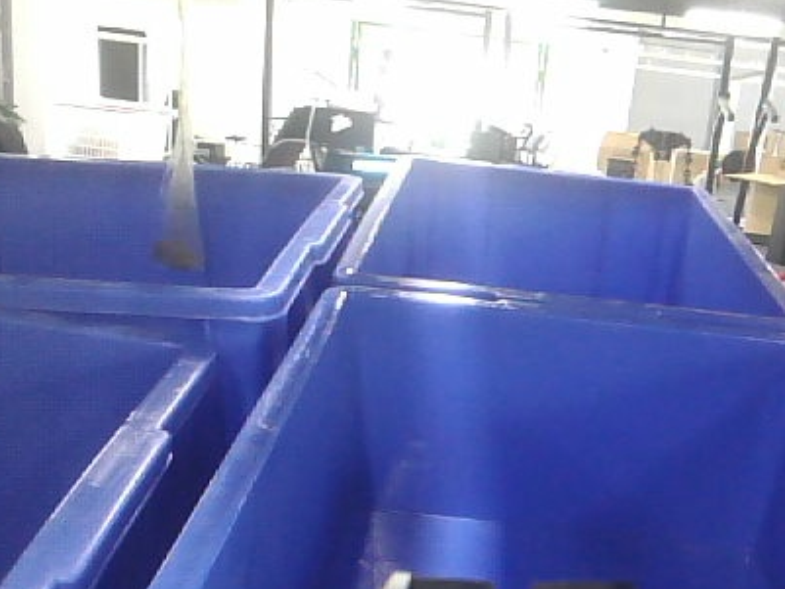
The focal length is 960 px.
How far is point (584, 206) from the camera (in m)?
1.090
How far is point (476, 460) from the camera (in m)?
0.692
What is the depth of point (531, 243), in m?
1.101
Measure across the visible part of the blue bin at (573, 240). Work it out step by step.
Actual span ≈ 34.4 cm
Opposite edges: (364, 218), (761, 260)
Span in pixels = √((761 - 364)² + (260 - 218)²) = 399 px
